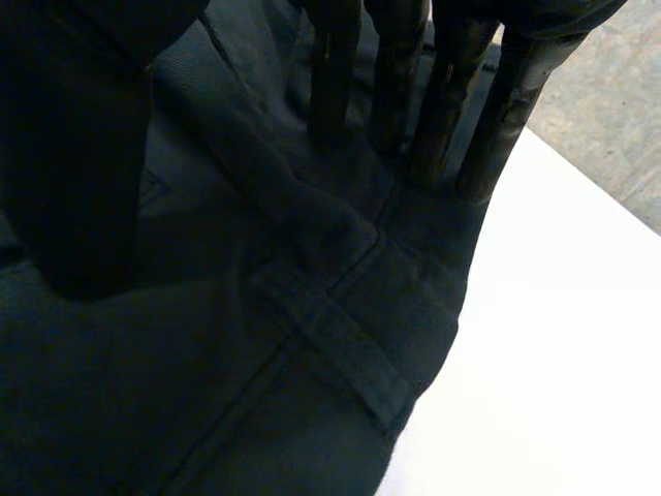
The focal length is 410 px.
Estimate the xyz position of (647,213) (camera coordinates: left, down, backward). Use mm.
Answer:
(-378, -37, -475)

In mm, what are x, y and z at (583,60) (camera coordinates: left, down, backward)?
(-330, -237, -519)

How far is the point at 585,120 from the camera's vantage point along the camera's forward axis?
1.708ft

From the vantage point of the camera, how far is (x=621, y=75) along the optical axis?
48.8 cm

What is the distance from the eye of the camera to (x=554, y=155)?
20.34 inches

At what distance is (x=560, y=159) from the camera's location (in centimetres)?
51.6

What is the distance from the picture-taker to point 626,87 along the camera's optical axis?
19.09 inches

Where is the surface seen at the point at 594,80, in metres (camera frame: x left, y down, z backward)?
(-0.339, -0.209, -0.510)

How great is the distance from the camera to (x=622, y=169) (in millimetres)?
492

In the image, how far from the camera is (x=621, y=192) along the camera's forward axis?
1.619 ft

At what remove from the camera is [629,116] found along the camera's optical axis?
0.48 m

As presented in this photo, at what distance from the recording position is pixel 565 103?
1.762 ft
